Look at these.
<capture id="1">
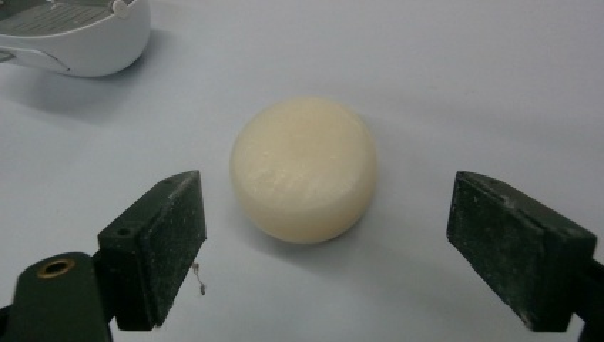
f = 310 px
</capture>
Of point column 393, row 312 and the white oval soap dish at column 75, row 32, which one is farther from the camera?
the white oval soap dish at column 75, row 32
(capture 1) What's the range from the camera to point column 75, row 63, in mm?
about 195 millimeters
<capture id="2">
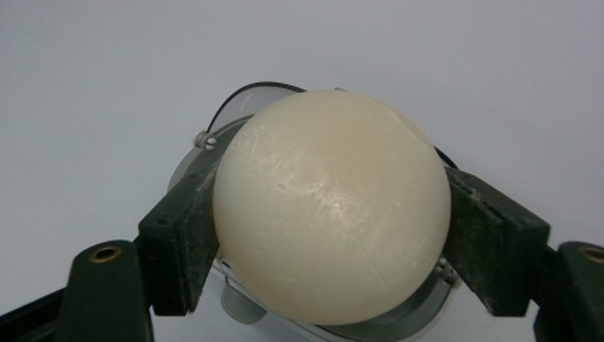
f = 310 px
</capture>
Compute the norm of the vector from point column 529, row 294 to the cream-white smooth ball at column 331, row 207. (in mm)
about 48 millimeters
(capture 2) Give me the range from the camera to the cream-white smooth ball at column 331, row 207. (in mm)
about 72 millimeters
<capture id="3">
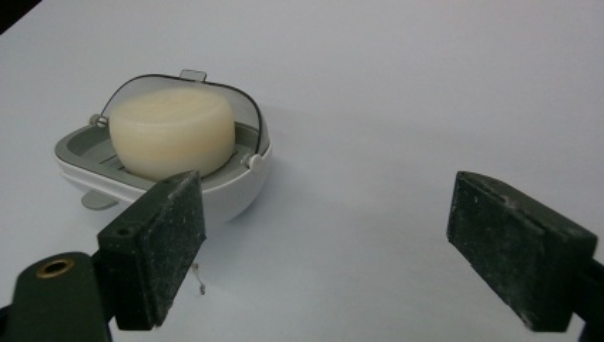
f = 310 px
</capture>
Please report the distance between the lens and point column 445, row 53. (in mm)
about 241 millimeters
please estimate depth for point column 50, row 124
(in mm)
about 304 millimeters
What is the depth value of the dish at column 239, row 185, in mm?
about 161 millimeters
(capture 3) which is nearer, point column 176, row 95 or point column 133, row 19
point column 176, row 95
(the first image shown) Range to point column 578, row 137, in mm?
about 146 millimeters
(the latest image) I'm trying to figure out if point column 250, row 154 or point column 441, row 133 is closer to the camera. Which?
point column 250, row 154
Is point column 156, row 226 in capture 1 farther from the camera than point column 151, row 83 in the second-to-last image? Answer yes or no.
no
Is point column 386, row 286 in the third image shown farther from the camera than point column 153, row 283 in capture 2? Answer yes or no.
yes
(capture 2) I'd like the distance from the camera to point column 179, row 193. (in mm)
about 79 millimeters
